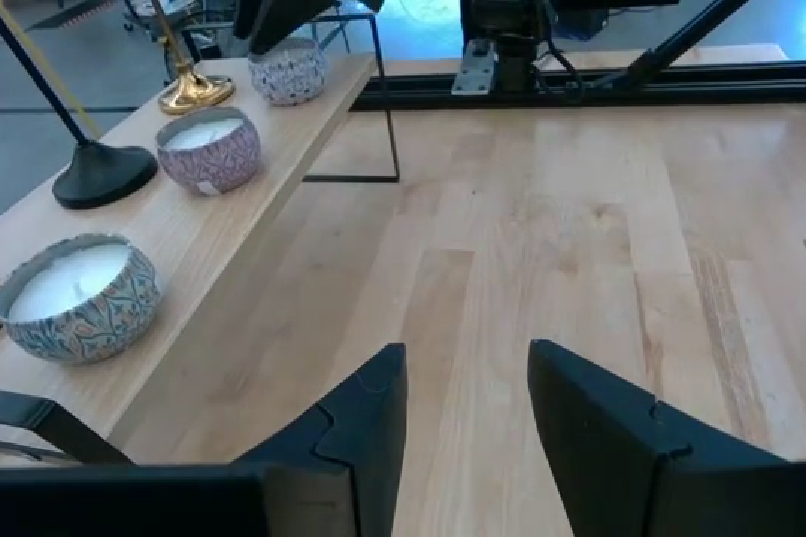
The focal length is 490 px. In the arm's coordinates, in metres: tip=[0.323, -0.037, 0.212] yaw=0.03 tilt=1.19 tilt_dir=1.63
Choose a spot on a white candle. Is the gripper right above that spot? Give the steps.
White candle: at (81, 273)
Where the gripper would land: below the picture
Gap right in the picture: about -0.168 m
Gap up in the picture: about 0.094 m
Picture right, in the arm's axes = (cos(yaw), sin(yaw)) = (cos(0.03), sin(0.03)) = (1.000, 0.030)
Picture up, in the arm's axes = (-sin(yaw), cos(yaw)) = (-0.030, 1.000)
Move = gap right * picture right + gap up * picture up = -0.168 * (1.000, 0.030) + 0.094 * (-0.030, 1.000) = (-0.171, 0.089) m
Goal = tip + move = (0.323, -0.037) + (-0.171, 0.089) = (0.152, 0.052) m
Length of the move = sqrt((-0.171)^2 + 0.089^2) = 0.193 m
Lined up (within 0.02 m)? 0.193 >= 0.02, so no
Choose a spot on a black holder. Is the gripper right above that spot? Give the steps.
Black holder: at (108, 172)
Where the gripper would land: below the picture
Gap right in the picture: about -0.228 m
Gap up in the picture: about 0.219 m
Picture right, in the arm's axes = (cos(yaw), sin(yaw)) = (cos(0.03), sin(0.03)) = (1.000, 0.030)
Picture up, in the arm's axes = (-sin(yaw), cos(yaw)) = (-0.030, 1.000)
Move = gap right * picture right + gap up * picture up = -0.228 * (1.000, 0.030) + 0.219 * (-0.030, 1.000) = (-0.235, 0.212) m
Goal = tip + move = (0.323, -0.037) + (-0.235, 0.212) = (0.088, 0.175) m
Length of the move = sqrt((-0.235)^2 + 0.212^2) = 0.316 m
Lined up (within 0.02 m)? 0.316 >= 0.02, so no
